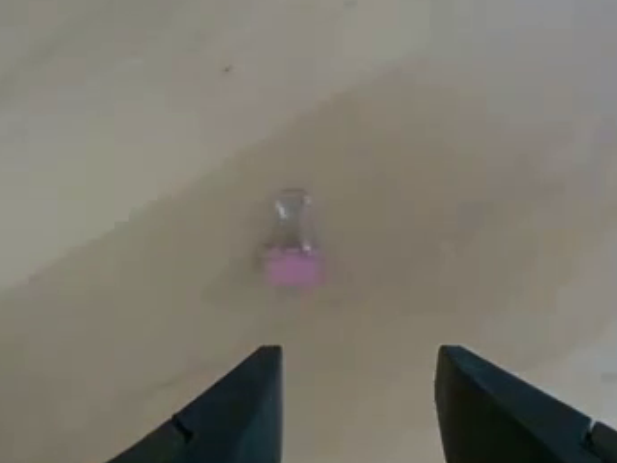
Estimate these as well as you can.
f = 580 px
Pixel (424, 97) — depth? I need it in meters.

~0.161 m

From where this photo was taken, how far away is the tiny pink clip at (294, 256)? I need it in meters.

~0.171 m

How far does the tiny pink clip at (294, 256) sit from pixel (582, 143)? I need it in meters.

~0.086 m

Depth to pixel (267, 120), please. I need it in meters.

~0.162 m

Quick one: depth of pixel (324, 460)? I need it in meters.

~0.186 m

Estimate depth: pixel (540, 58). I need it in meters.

~0.159 m

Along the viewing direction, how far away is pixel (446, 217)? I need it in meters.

~0.168 m

